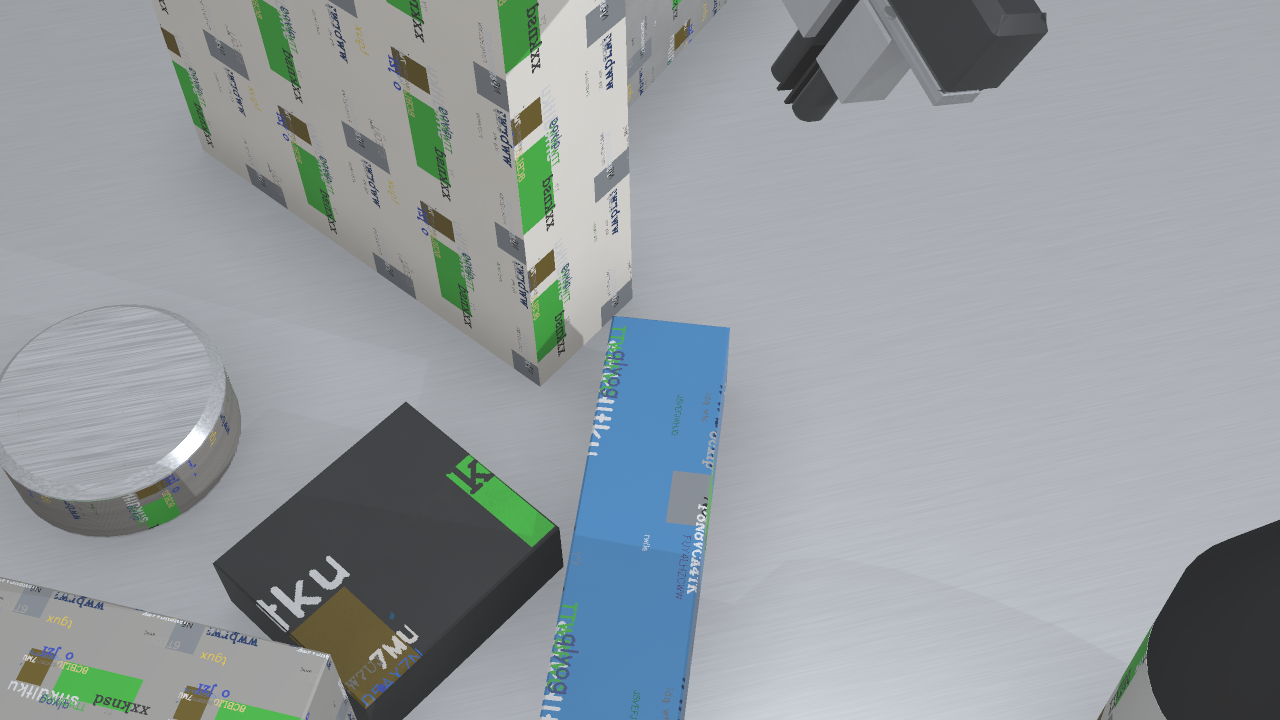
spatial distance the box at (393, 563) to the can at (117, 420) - 11.6cm
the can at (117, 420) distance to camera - 55.8cm
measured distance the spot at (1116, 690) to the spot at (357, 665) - 23.5cm
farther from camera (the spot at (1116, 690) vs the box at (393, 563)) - the box at (393, 563)
